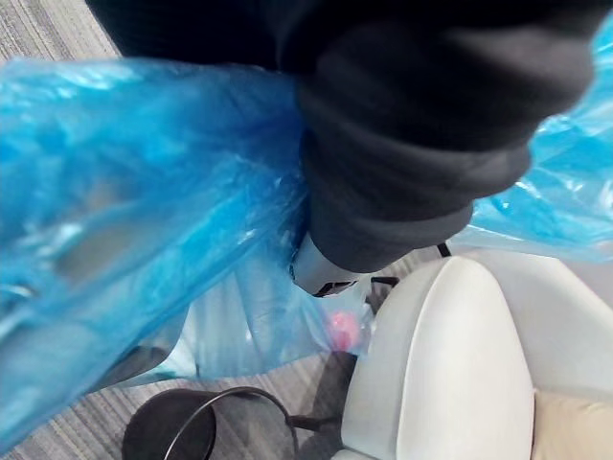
Find the bag. Give the pixel, then the depth in cm. Not visible? Then just say 'n/a'. Answer: (143,192), 7 centimeters
How much distance separates the camera from pixel (540,427)? [cm] Answer: 75 centimeters
Say the depth of pixel (142,91). [cm] Answer: 7 centimeters
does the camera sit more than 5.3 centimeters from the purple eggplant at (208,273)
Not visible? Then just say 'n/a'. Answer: n/a
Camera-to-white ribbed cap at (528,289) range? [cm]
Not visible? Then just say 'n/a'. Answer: n/a
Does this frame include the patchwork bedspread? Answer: no
